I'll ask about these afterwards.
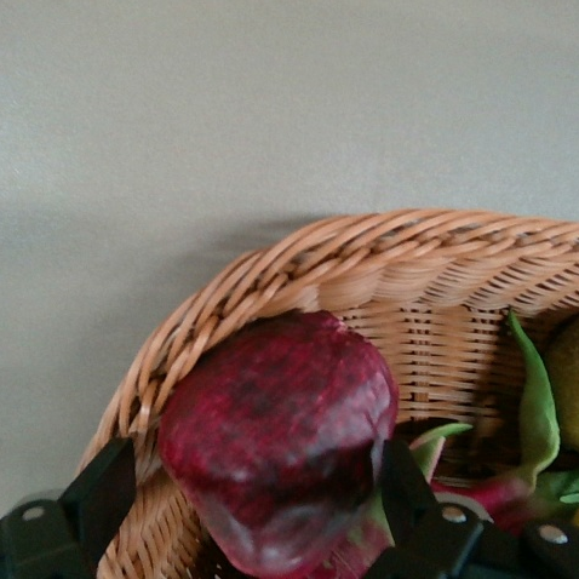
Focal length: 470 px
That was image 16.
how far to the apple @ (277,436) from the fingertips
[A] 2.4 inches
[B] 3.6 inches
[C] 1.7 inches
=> C
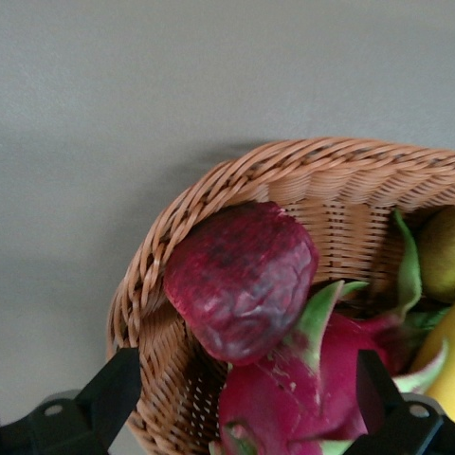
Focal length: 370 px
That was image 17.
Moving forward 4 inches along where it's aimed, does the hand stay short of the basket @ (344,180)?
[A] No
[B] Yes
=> A
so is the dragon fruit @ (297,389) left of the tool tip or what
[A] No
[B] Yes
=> A
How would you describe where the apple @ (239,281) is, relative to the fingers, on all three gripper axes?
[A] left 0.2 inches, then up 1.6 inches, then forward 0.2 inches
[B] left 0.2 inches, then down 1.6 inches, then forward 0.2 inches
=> A
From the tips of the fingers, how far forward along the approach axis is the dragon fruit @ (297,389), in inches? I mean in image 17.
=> 0.6 inches.
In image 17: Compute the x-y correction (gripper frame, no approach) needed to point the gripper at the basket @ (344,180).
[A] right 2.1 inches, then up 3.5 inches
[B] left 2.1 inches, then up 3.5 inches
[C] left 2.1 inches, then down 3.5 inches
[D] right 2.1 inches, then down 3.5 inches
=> A
